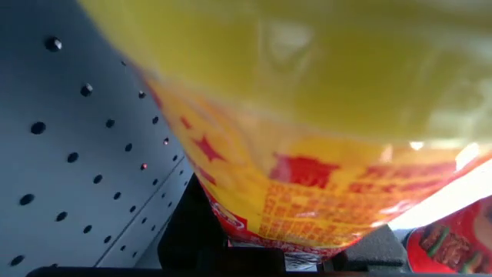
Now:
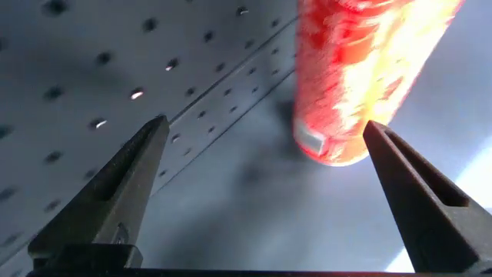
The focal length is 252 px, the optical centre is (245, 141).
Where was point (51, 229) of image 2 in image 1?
on the gripper
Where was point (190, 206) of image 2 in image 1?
out of view
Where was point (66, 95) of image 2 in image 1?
[24, 260]
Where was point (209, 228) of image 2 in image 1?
out of view
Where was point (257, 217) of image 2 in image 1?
out of view
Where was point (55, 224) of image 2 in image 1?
on the gripper
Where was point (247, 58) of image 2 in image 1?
[176, 166]
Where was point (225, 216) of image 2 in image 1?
out of view
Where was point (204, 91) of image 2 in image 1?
[144, 203]
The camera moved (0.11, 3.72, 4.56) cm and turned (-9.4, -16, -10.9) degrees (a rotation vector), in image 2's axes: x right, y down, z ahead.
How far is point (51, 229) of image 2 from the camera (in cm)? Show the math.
In image 1: it moves with the camera, so can't triangulate
Depth ≈ 6.9 cm
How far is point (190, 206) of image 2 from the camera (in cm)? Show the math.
In image 1: out of view, so can't triangulate
Depth ≈ 18.8 cm
